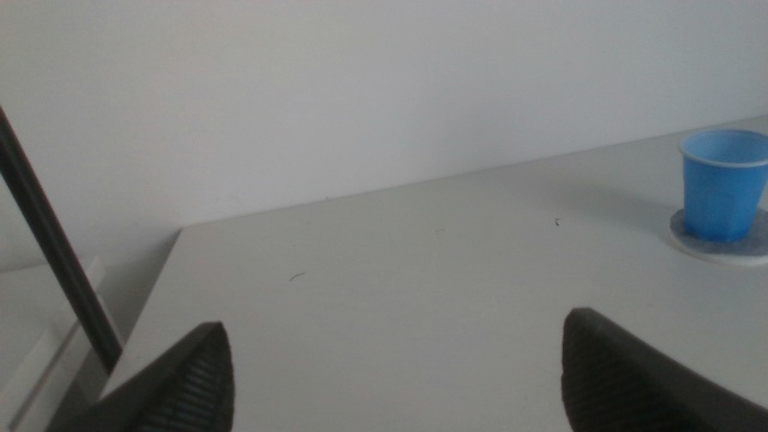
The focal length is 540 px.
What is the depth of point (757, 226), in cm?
46.5
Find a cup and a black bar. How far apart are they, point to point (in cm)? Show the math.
Cup: at (724, 154), depth: about 45.8 cm
Black bar: at (19, 175), depth: about 40.6 cm
Offset in the image plane: about 55.7 cm
Depth offset = 45.8 - 40.6 = 5.2 cm
Straight-line distance = sqrt(offset in the image plane^2 + depth offset^2) = sqrt(55.7^2 + 5.2^2) = 55.9 cm
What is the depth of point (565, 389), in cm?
11.8
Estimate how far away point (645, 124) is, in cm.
65.9
